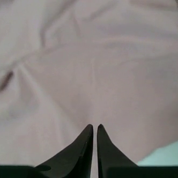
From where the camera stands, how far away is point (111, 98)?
0.30 m

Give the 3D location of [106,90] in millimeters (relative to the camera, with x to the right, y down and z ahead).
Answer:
(26, 2, 300)

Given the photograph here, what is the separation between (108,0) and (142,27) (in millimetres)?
54

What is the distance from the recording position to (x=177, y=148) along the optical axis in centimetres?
28.1

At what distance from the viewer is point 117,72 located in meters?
0.29

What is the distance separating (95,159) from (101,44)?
0.723ft

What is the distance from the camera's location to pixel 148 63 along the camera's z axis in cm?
26.7

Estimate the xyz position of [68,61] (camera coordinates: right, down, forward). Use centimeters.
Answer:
(-2.9, -4.0, 31.1)

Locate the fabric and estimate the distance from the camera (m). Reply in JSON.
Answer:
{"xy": [119, 69], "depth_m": 0.284}

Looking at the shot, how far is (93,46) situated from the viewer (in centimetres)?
29.0

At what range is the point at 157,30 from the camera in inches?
9.95

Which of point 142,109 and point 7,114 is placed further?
point 7,114

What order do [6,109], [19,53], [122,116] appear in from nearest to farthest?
[122,116] → [19,53] → [6,109]

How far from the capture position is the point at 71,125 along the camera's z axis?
1.117ft

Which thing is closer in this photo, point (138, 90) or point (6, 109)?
point (138, 90)

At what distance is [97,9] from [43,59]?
11.2 cm

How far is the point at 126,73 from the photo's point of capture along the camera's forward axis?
282mm

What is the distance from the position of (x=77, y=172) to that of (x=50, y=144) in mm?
318
